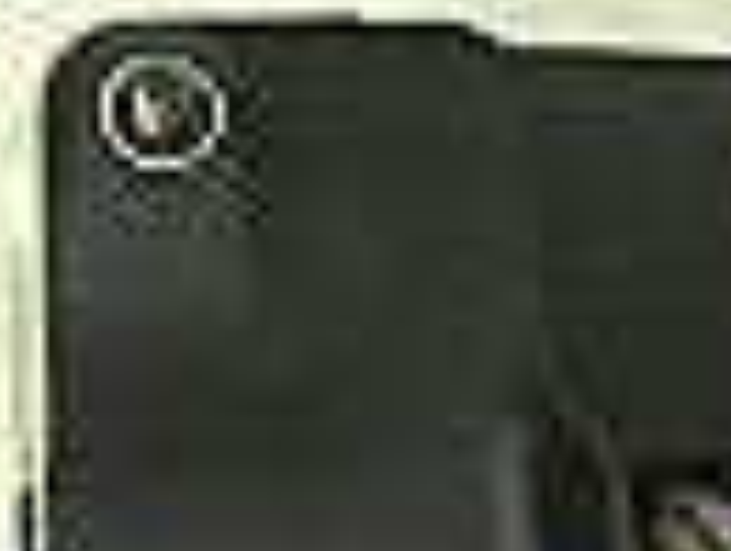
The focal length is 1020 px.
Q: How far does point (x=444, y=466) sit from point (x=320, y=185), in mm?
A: 138 mm
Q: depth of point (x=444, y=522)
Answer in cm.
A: 42.5 cm
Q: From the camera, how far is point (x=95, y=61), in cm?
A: 45.8 cm
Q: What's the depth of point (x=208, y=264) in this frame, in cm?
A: 44.8 cm
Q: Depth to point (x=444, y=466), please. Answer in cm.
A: 43.3 cm
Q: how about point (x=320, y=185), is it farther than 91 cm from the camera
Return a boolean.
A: false
